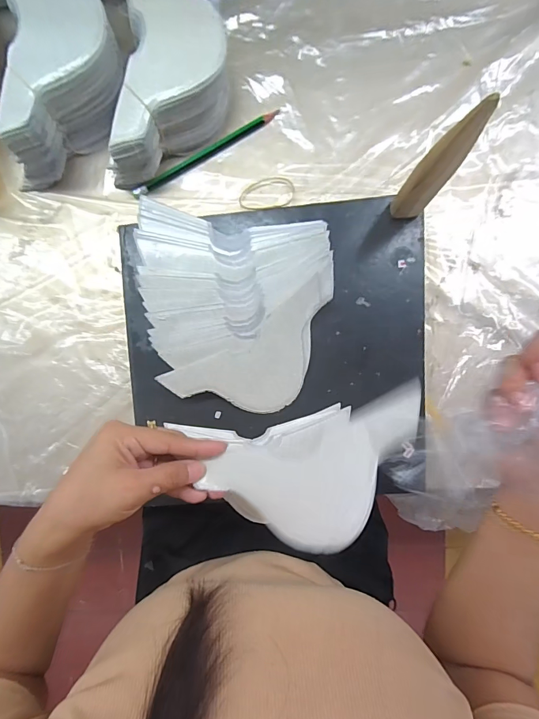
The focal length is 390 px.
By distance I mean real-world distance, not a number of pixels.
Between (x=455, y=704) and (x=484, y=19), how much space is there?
0.580 meters

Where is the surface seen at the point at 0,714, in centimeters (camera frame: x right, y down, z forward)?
(-17.1, 22.7, 19.3)

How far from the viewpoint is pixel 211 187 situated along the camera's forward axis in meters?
0.441

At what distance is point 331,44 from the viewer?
45.0 centimetres

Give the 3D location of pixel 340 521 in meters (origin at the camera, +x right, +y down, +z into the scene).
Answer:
(0.051, 0.122, 0.270)

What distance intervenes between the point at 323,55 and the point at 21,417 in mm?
495

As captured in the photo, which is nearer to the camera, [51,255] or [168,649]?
[168,649]

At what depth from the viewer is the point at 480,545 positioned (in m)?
0.307

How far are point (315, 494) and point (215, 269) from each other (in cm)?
22.6

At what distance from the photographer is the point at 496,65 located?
44.7 cm

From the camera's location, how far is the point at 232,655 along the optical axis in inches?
8.07

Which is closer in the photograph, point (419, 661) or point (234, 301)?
point (419, 661)

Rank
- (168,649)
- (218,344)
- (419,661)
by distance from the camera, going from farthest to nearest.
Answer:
(218,344), (419,661), (168,649)

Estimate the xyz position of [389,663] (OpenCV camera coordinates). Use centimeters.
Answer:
(7.5, 19.3, 21.9)

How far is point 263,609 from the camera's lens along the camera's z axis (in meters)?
0.241

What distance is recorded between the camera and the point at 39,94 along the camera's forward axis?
36.8 cm

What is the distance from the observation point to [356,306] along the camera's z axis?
0.413 m

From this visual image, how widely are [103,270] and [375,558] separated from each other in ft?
1.656

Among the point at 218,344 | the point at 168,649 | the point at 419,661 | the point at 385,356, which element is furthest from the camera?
the point at 385,356

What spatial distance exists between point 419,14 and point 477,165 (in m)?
0.150

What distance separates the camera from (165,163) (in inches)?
17.05

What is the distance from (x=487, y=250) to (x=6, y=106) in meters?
0.474

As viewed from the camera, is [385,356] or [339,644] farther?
[385,356]
